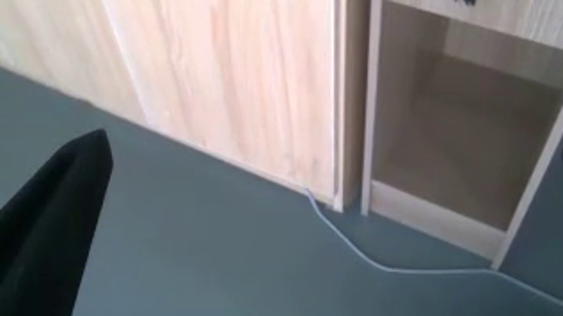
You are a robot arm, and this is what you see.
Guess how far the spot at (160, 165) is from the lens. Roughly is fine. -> 116 centimetres
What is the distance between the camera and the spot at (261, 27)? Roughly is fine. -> 78 centimetres
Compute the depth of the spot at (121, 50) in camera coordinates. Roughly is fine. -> 97 centimetres
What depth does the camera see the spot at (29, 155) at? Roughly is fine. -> 116 centimetres
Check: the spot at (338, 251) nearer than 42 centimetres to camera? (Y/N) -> N
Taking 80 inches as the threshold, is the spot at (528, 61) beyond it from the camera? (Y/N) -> N
